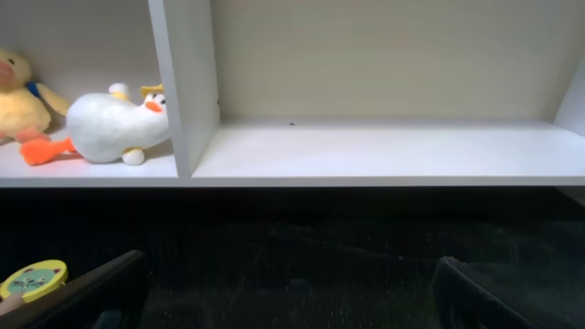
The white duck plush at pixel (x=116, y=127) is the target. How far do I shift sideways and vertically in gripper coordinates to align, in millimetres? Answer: left 188, down 38
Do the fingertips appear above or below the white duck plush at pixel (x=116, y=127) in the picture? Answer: below
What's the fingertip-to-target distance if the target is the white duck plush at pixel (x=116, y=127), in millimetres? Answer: 292
